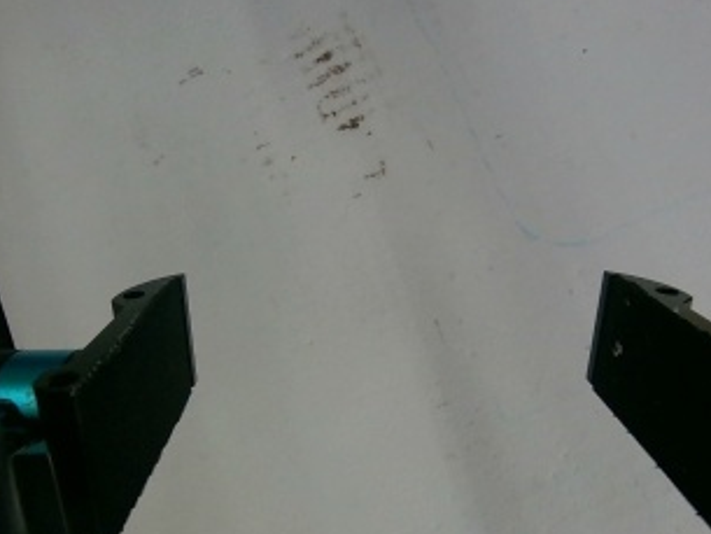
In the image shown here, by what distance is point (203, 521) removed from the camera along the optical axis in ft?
0.915

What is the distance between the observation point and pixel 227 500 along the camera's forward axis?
27.9cm

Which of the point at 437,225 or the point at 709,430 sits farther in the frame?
the point at 437,225

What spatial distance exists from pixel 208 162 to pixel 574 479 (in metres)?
0.272

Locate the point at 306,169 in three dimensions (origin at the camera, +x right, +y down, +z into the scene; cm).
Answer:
(-2.9, -5.8, 29.9)

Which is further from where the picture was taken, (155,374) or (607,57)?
(607,57)

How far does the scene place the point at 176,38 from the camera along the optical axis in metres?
0.313

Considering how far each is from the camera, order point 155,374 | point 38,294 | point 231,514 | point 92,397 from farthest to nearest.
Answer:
point 38,294 → point 231,514 → point 155,374 → point 92,397

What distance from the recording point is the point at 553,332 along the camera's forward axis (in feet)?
0.921

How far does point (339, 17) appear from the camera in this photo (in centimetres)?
30.9

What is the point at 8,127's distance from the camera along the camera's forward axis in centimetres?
31.4

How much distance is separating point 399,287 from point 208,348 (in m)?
0.115

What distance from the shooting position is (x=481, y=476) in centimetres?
27.4

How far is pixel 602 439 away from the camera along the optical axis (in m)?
0.273

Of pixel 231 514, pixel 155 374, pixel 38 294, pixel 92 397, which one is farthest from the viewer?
pixel 38 294

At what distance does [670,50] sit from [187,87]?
28.5 cm

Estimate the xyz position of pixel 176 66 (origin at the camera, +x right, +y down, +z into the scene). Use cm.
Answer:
(-11.2, -12.5, 31.1)

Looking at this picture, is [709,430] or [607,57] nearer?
[709,430]

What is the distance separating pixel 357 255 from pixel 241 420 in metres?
0.115

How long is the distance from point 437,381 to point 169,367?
0.211 metres

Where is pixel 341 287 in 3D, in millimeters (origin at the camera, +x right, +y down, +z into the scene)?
(-8, 12, 290)

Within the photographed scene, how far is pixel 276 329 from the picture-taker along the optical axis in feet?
0.948

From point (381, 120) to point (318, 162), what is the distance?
45 mm
